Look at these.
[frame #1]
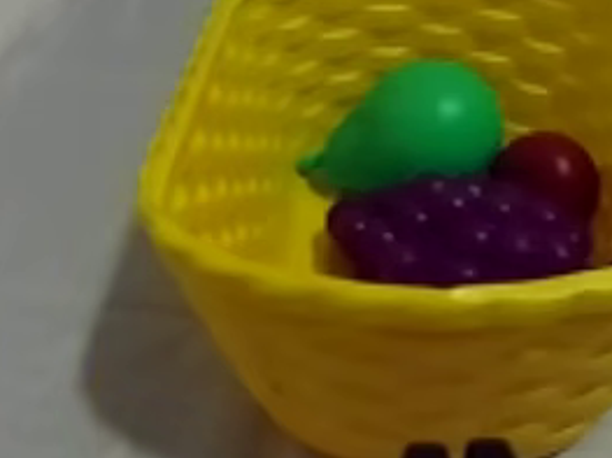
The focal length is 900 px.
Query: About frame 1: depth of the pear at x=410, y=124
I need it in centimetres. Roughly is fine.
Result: 39 cm
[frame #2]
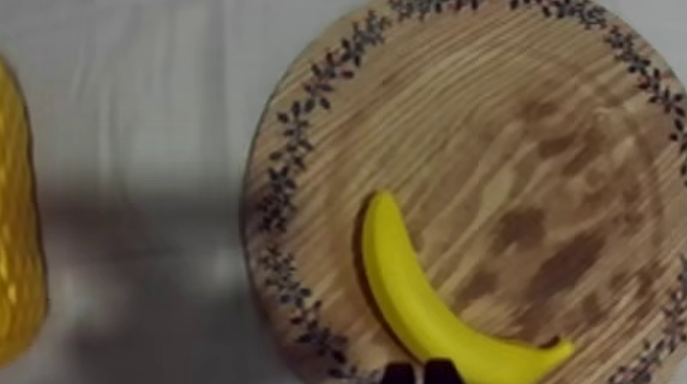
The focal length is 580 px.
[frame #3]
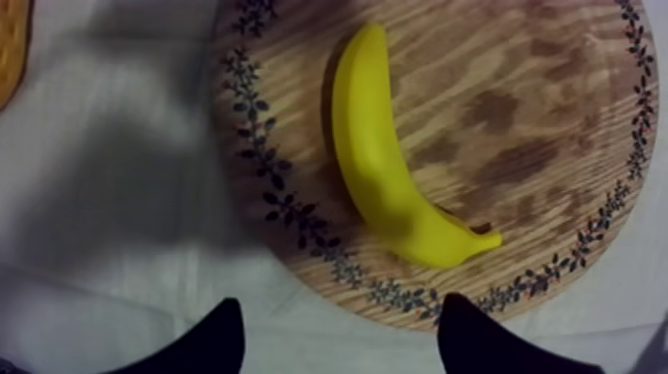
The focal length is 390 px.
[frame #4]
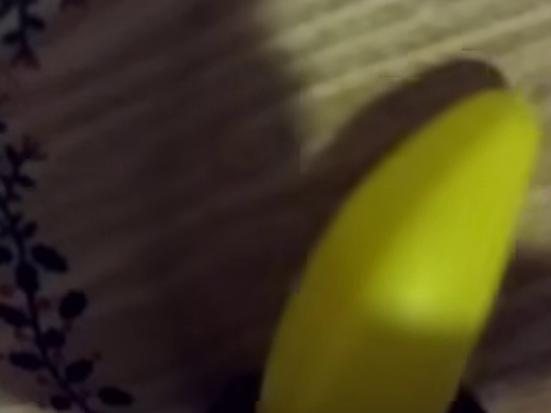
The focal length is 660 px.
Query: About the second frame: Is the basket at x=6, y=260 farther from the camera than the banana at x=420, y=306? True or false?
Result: False
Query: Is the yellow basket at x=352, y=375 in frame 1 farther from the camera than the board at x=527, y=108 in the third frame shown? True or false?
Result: True
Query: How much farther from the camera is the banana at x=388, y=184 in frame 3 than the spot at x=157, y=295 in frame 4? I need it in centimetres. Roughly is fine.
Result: 8 cm
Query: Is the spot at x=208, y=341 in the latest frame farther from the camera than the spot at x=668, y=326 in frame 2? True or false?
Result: False
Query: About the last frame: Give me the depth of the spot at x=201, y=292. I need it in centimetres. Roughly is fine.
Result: 13 cm
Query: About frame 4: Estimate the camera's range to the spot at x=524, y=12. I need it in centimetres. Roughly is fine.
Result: 10 cm
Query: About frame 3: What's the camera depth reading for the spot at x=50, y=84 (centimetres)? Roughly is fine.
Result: 20 cm
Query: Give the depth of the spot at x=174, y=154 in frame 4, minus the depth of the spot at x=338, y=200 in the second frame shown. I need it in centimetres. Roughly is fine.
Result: -25 cm
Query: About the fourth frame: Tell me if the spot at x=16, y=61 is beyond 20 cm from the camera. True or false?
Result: False
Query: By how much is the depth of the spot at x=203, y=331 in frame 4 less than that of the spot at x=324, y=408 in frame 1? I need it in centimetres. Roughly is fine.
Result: 15 cm
